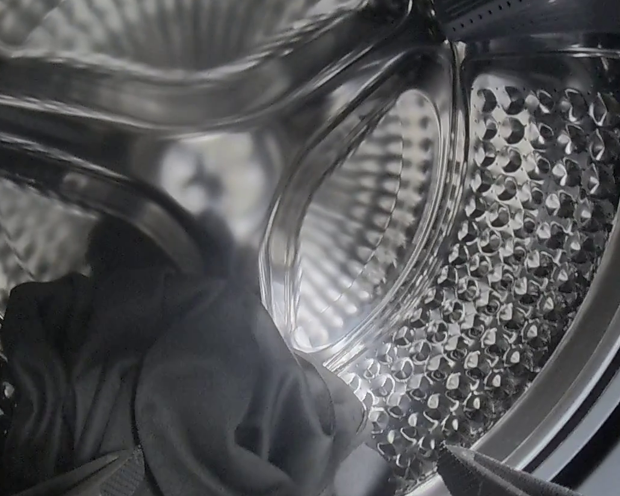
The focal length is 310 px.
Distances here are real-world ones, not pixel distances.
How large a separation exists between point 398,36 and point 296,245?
0.626 ft

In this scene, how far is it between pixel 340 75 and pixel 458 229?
0.17 metres

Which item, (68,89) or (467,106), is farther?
(467,106)

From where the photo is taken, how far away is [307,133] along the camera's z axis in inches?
8.60

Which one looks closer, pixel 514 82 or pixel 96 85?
pixel 96 85

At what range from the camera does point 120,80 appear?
0.17m

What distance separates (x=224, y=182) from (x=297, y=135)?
0.06m

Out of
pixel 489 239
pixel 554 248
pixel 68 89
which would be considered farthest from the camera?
pixel 489 239

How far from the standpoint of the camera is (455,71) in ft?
0.84

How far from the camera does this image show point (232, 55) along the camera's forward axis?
18.8 cm

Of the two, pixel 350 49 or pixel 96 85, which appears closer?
pixel 96 85

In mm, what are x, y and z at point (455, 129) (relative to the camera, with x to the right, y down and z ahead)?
(137, -114, 277)

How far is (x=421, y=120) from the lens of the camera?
0.27 metres

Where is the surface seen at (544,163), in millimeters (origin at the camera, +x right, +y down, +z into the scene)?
(183, -71, 214)

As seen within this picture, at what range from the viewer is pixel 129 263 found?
20.4 centimetres

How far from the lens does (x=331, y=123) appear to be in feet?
0.74

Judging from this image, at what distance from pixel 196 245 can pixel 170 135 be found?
0.254 feet

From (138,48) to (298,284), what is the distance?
0.21 metres

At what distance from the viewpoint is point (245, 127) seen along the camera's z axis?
0.652 ft

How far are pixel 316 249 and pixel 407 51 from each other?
18.3cm

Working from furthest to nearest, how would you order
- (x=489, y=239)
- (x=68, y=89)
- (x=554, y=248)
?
(x=489, y=239)
(x=554, y=248)
(x=68, y=89)

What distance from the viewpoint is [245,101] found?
0.20 m

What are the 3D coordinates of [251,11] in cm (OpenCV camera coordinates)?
(-3.7, -16.6, 19.0)
